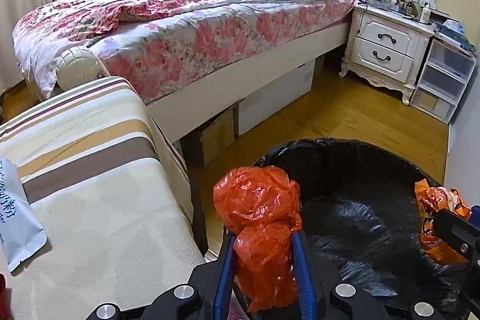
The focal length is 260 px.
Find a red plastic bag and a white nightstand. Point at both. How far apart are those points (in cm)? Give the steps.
Red plastic bag: at (257, 203), depth: about 12.1 cm
White nightstand: at (387, 45), depth: about 135.9 cm
Gap across the image: about 114.4 cm
Depth gap = 135.9 - 12.1 = 123.8 cm
Straight-line distance = sqrt(gap across the image^2 + depth gap^2) = sqrt(114.4^2 + 123.8^2) = 168.6 cm
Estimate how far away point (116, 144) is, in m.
0.193
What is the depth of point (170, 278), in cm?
12.6
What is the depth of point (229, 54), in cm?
77.7
